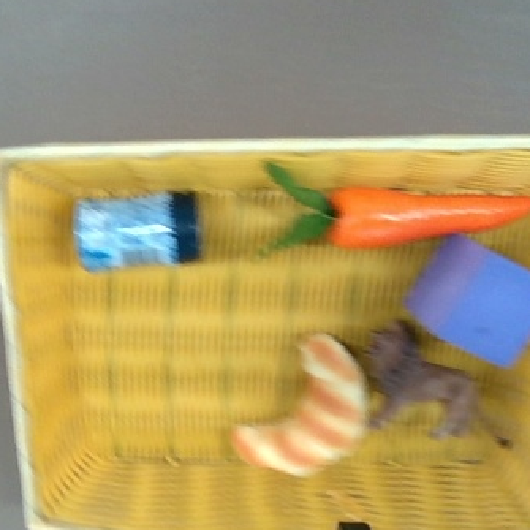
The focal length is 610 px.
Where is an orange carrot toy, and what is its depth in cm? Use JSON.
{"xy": [359, 215], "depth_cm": 39.2}
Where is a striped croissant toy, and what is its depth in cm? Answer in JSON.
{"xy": [296, 445], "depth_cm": 45.3}
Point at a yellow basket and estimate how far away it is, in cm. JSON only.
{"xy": [138, 364], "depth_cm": 46.8}
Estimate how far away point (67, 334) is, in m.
0.453
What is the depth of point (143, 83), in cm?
40.6
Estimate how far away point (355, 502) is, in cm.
46.9
